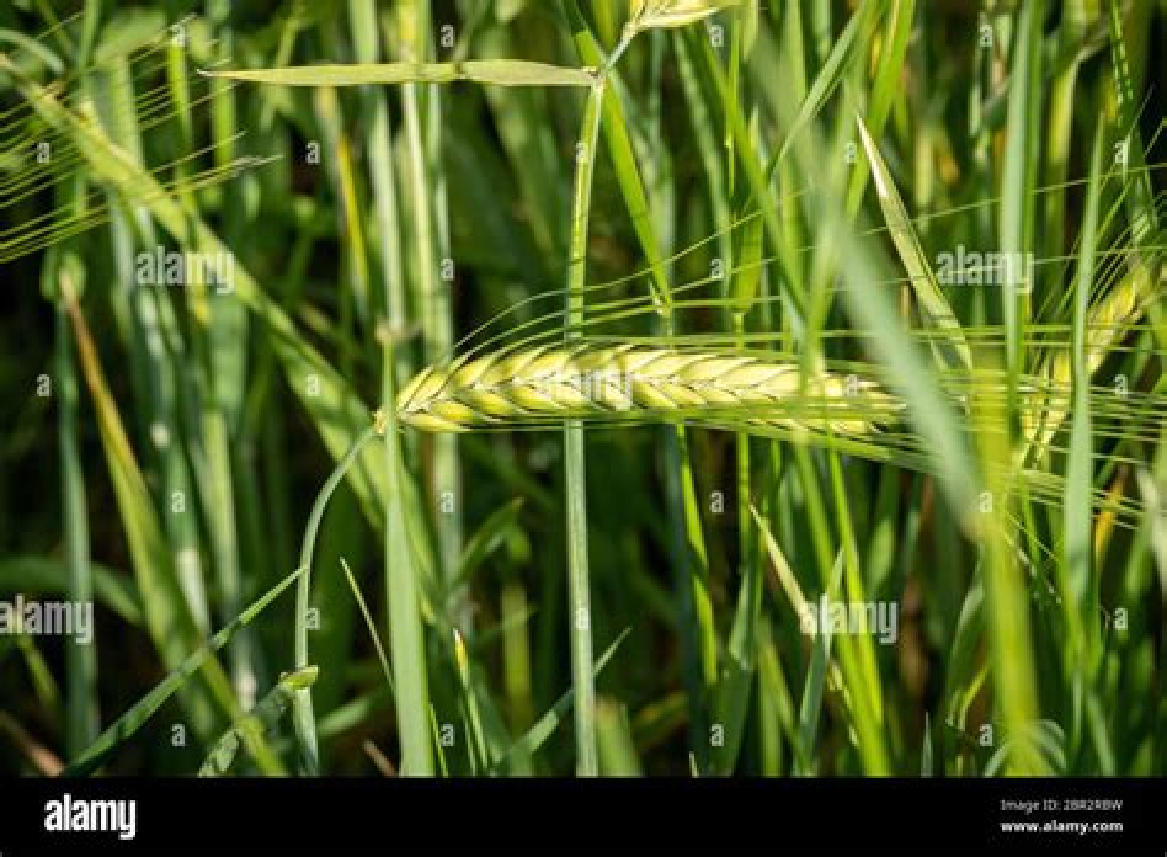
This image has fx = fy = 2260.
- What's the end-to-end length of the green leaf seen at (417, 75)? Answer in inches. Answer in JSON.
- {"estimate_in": 2.6}
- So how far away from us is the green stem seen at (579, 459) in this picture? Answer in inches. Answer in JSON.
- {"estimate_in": 15.5}
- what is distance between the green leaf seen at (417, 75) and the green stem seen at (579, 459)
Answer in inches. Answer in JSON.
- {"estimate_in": 2.8}
